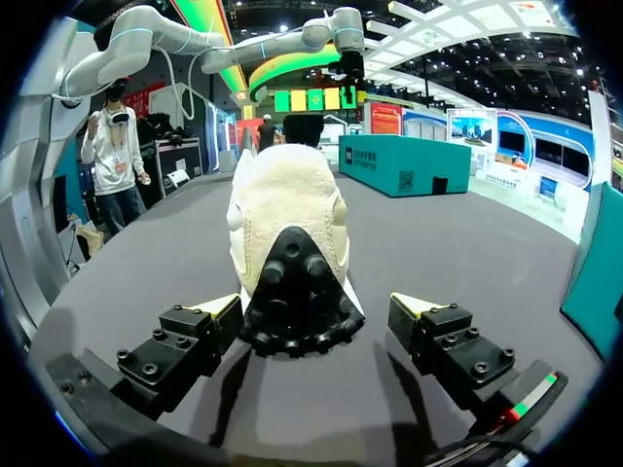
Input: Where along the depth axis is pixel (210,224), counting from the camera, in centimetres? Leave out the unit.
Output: 32.8
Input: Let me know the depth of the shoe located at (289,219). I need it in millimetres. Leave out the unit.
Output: 108
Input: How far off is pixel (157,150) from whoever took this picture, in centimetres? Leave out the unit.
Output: 144.2
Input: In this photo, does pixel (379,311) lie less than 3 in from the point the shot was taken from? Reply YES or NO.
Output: NO
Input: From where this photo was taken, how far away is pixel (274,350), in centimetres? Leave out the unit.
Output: 11.7
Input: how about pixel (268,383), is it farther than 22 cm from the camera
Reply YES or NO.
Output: NO
